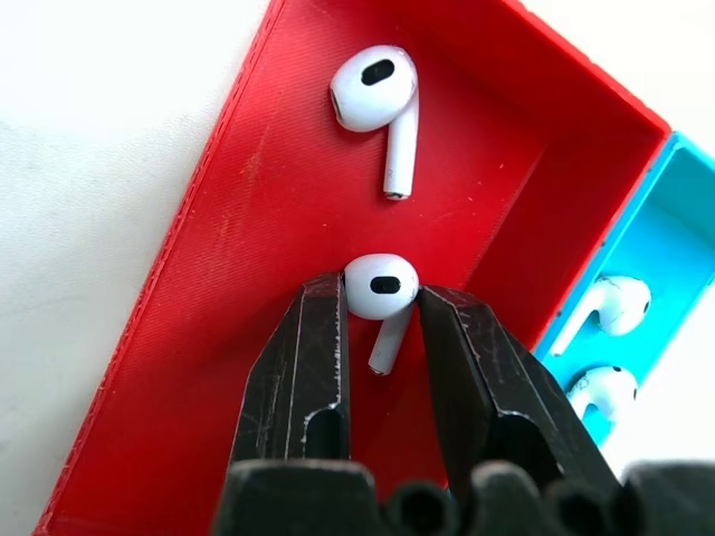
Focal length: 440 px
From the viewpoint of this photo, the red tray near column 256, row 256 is 3.8 inches away.
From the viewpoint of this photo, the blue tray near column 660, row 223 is 4.5 inches away.
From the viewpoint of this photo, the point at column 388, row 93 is 3.3 inches away.
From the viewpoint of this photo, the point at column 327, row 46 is 3.5 inches away.
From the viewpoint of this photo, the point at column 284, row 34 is 3.4 inches away.
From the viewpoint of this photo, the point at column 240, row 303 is 3.9 inches away.
